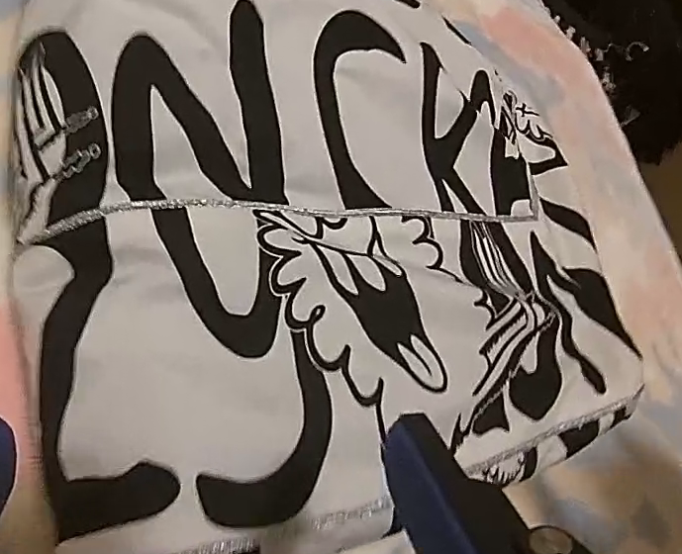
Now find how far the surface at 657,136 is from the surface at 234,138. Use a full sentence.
The vector from the surface at 234,138 to the surface at 657,136 has a length of 120.2 centimetres.

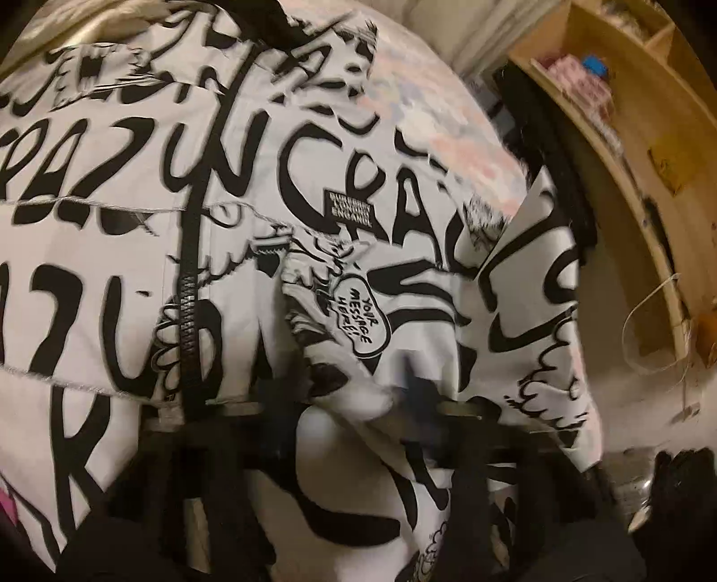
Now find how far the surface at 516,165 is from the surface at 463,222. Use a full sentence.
The vector from the surface at 463,222 to the surface at 516,165 has a length of 42.5 centimetres.

